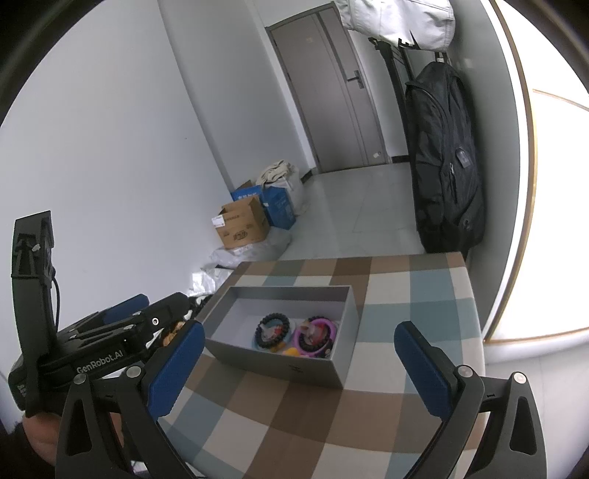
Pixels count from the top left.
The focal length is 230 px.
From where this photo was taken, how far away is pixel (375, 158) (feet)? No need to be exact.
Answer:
7
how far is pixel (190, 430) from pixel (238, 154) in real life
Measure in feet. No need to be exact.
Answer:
5
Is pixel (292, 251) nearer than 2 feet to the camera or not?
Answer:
No
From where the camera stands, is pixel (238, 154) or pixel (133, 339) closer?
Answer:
pixel (133, 339)
